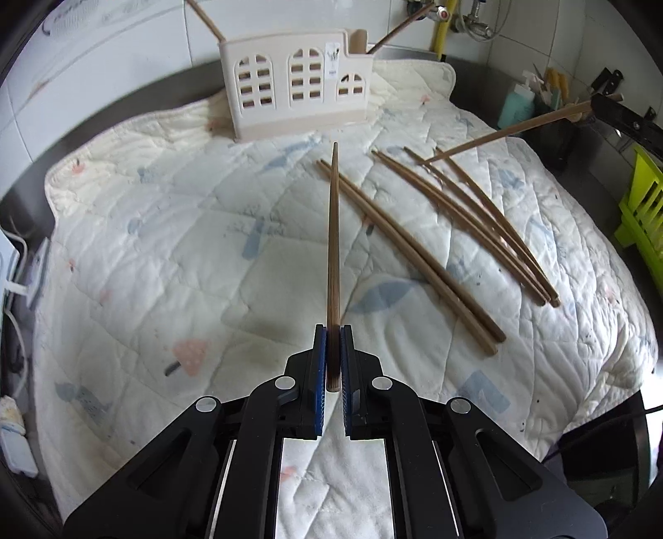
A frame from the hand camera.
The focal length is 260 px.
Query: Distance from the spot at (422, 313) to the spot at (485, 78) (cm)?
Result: Somewhere around 63.6 centimeters.
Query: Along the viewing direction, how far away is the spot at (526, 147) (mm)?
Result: Depth: 320 millimeters.
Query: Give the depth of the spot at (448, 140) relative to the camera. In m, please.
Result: Approximately 0.311 meters.
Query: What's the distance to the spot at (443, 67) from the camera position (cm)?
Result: That's 35.7 centimeters.
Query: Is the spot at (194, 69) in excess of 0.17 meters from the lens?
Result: yes
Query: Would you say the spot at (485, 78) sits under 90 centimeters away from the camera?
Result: yes
